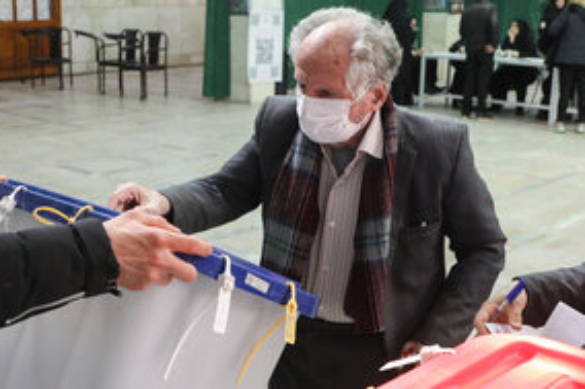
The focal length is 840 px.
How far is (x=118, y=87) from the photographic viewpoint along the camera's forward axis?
455 inches

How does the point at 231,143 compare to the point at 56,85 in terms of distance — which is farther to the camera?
the point at 56,85

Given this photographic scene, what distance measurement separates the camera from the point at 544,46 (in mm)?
9182

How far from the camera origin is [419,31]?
12.5 metres

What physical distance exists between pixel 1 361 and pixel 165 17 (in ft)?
43.9

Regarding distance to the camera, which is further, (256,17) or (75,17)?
(75,17)

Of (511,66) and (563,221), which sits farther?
(511,66)

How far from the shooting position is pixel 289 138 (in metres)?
1.93

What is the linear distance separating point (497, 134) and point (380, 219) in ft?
24.6

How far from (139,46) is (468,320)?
32.4 feet

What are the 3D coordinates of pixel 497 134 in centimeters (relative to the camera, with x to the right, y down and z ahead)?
(209, -61, 897)

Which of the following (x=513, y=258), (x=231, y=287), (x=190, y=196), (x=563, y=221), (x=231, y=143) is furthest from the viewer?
(x=231, y=143)

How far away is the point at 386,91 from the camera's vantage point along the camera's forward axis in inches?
71.1

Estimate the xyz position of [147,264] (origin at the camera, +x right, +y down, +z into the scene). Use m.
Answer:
(-0.18, 0.09, 1.03)

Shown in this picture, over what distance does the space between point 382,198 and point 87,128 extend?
274 inches

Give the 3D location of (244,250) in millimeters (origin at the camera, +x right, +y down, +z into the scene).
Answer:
(-277, 315, 4765)

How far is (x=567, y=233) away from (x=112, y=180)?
3.14 metres

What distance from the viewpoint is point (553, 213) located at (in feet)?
19.2

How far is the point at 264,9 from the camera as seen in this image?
999cm

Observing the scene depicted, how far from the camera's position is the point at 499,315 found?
68.7 inches

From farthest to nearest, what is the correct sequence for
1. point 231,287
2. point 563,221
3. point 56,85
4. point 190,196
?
point 56,85
point 563,221
point 190,196
point 231,287

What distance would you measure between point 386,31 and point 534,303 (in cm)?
64

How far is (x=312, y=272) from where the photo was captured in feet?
6.01
